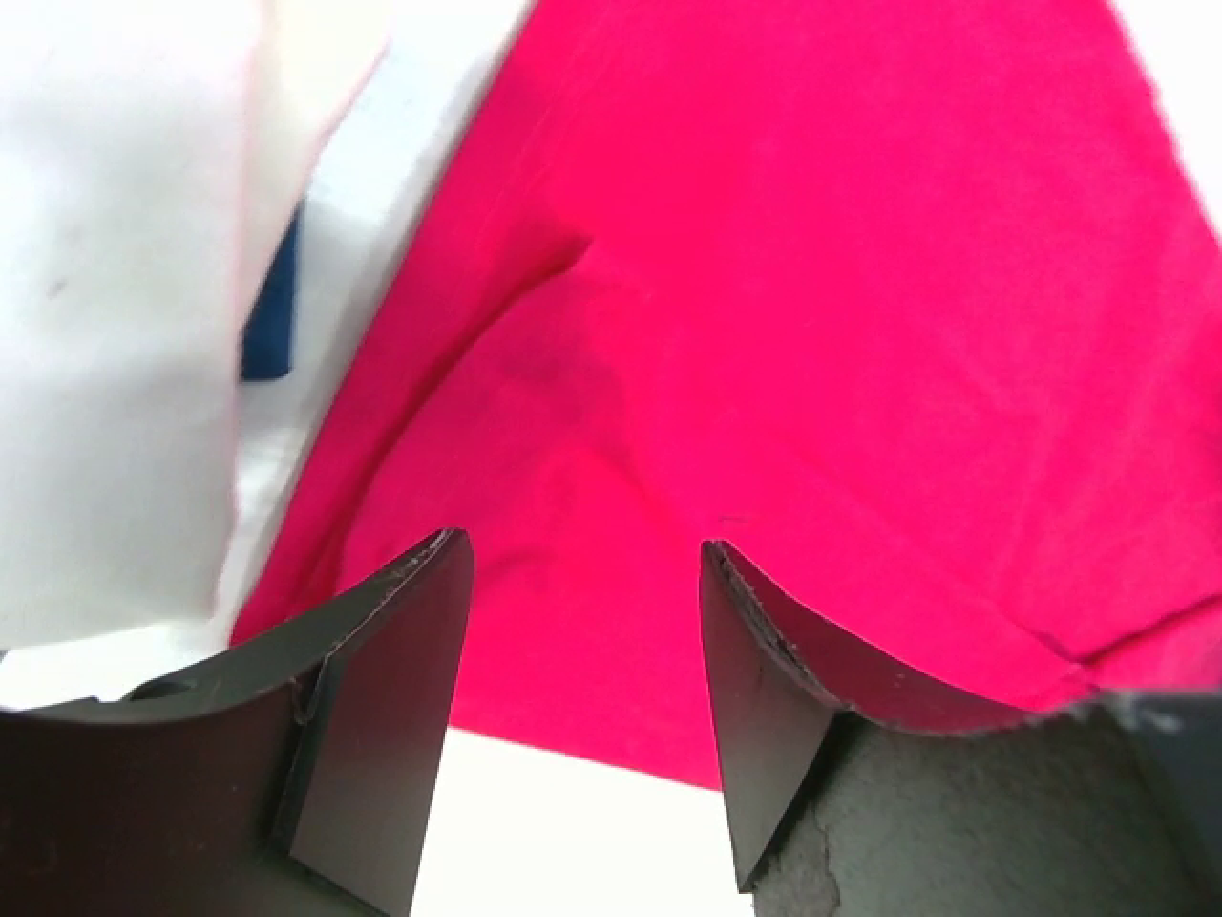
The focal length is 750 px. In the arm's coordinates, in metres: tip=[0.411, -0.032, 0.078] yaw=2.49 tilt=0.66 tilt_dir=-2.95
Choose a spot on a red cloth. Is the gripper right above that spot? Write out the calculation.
Red cloth: pixel (837, 287)
Spot straight below the gripper: (483, 445)
Error right in the picture ≈ 0.115 m
Error up in the picture ≈ 0.034 m
Picture right, in the arm's axes = (cos(yaw), sin(yaw)) = (cos(2.49), sin(2.49)) = (-0.795, 0.606)
Picture up, in the arm's axes = (-sin(yaw), cos(yaw)) = (-0.606, -0.795)
Move = error right × picture right + error up × picture up = 0.115 × (-0.795, 0.606) + 0.034 × (-0.606, -0.795) = (-0.112, 0.043) m
Target = tip + move = (0.411, -0.032) + (-0.112, 0.043) = (0.299, 0.011) m
Length of the move = √((-0.112)² + 0.043²) = 0.120 m
Lined up (within 0.02 m)? 0.120 ≥ 0.02, so no
